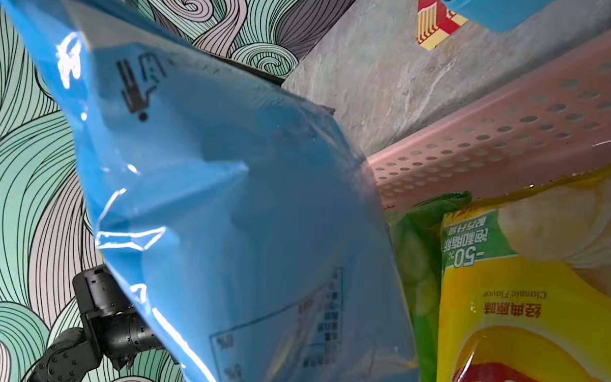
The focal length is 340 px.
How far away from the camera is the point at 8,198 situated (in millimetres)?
636

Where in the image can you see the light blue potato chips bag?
[237, 226]

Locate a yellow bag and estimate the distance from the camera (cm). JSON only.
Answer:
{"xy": [554, 379], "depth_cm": 16.0}

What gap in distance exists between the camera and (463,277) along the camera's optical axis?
214 mm

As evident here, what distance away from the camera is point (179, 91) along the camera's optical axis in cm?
7.5

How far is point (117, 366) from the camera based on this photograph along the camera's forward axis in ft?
1.41

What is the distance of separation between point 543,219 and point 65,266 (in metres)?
0.81

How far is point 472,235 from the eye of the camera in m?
0.22

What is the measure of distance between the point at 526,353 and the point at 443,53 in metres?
0.28

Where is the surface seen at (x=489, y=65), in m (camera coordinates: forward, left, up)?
(0.323, -0.150, 0.095)

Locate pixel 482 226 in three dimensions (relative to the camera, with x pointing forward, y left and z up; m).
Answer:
(0.218, -0.103, -0.021)

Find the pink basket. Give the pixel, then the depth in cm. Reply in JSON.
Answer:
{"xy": [554, 104], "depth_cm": 21.3}

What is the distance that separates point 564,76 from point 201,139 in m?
0.20

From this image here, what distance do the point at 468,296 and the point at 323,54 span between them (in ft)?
1.64

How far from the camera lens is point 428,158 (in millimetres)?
294

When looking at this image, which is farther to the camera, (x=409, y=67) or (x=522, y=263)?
(x=409, y=67)

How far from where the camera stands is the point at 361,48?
51.6 cm

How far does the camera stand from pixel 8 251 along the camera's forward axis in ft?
2.03

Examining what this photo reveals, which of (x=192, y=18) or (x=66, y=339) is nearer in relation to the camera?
(x=66, y=339)

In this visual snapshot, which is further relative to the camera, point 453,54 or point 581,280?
point 453,54
